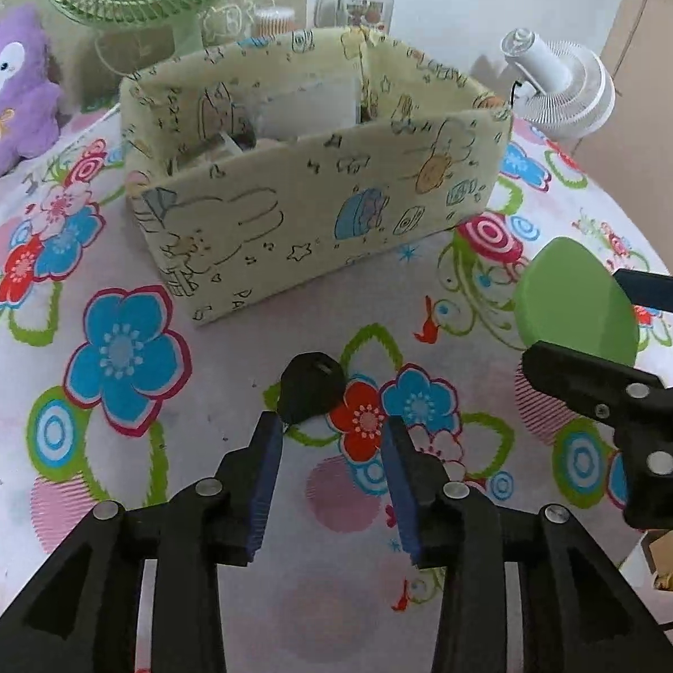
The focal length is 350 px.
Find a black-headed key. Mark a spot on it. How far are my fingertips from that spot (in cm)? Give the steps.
Where the fingertips would meet: at (326, 422), depth ≈ 13.1 cm
Black-headed key: at (312, 389), depth ≈ 16.7 cm
Ahead = object depth - fingertip depth = 16.7 - 13.1 = 3.6 cm
Right of the fingertips ≈ -0.7 cm
Down from the fingertips ≈ -0.7 cm
Total distance = sqrt(ahead^2 + right^2 + down^2) = sqrt(3.6^2 + (-0.7)^2 + (-0.7)^2) = 3.7 cm
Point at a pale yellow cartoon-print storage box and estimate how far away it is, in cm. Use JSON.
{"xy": [325, 210], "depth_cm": 14.6}
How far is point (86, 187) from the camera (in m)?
0.237
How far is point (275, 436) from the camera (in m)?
0.100
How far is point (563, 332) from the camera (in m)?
0.111
